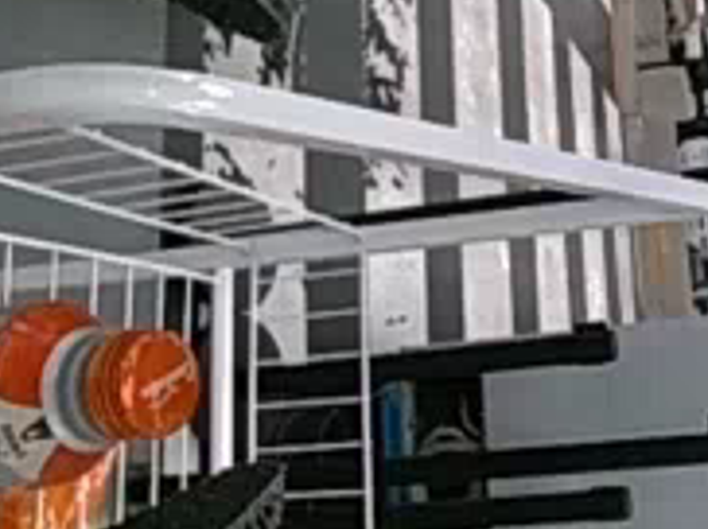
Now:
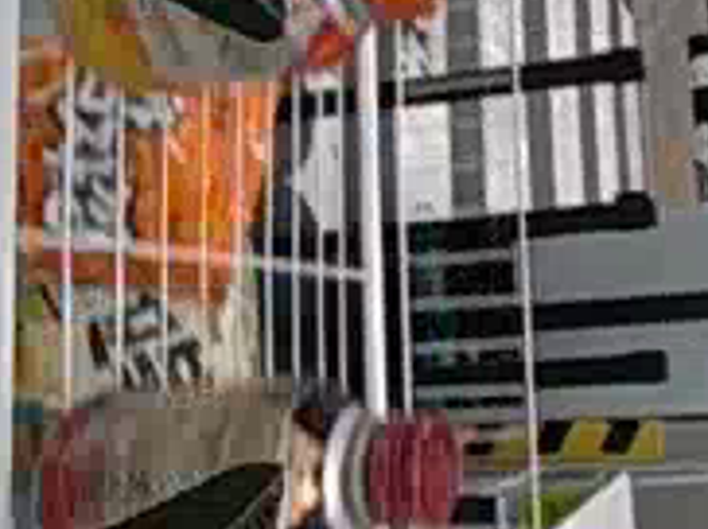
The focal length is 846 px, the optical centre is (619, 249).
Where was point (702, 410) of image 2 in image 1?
out of view
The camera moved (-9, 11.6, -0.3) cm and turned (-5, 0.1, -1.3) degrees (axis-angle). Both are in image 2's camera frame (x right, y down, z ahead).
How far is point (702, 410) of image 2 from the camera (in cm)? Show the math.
Same point in image 1: out of view, so can't triangulate
Depth ≈ 213.7 cm
